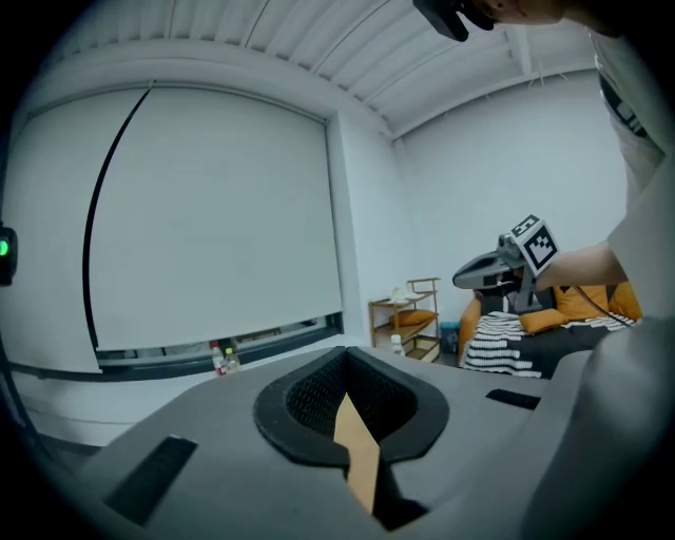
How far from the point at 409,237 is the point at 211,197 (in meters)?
1.864

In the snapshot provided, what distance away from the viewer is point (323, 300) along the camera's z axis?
1.211 m

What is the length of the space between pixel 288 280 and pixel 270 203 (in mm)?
548

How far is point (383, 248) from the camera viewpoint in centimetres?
139.9

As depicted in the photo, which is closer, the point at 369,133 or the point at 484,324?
the point at 484,324

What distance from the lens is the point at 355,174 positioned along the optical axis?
50.10 inches

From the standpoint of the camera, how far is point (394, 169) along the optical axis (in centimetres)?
176.3

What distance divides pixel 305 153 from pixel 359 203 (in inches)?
26.07

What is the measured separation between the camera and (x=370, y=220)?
132.4 cm

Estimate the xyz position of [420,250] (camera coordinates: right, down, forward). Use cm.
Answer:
(93.7, -21.0, 177.1)

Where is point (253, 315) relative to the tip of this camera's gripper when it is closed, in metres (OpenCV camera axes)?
(-0.543, 0.239, 0.771)

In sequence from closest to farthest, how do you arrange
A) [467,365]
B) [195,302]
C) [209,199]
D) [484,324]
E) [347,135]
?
[195,302]
[209,199]
[467,365]
[484,324]
[347,135]

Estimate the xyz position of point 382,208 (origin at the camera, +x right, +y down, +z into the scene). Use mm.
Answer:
(397, -579, 1458)

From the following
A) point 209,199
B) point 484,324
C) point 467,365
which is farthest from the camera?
point 484,324

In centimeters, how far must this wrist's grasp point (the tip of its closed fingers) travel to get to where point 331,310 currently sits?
117.8

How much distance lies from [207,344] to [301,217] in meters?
1.075

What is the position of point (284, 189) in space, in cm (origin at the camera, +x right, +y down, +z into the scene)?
(-42.1, -58.4, 107.1)

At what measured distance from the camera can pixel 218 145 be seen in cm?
76.0

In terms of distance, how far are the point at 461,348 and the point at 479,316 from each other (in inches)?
15.74

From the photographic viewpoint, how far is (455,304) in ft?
4.889

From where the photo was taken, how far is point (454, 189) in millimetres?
1417

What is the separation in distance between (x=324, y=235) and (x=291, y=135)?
962 millimetres

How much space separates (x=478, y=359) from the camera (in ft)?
2.633

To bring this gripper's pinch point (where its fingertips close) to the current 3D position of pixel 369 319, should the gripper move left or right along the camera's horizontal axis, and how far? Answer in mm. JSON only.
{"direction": "right", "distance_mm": 215}

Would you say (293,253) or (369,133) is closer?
(293,253)

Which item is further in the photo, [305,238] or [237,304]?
[305,238]

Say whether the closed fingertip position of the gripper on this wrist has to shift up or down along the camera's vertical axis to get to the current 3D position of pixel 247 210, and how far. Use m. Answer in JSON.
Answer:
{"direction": "up", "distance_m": 0.423}
